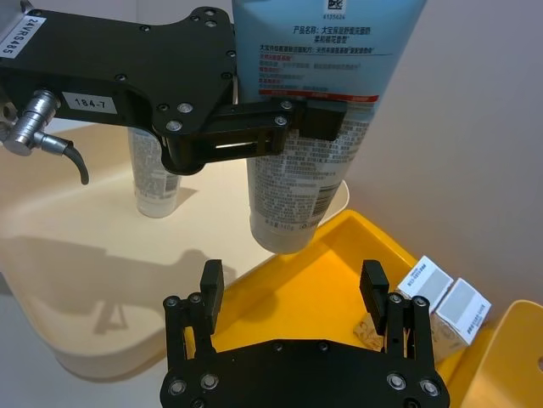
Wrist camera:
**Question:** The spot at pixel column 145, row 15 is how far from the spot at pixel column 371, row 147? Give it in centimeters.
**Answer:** 52.9 cm

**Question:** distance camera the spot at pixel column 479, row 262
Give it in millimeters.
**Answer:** 341 mm

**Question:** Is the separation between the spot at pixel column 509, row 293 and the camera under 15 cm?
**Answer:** no

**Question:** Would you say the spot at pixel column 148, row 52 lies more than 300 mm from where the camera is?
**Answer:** no

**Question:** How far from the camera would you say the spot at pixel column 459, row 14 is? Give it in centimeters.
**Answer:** 27.7 cm

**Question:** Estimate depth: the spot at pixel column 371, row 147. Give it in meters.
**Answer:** 0.385 m

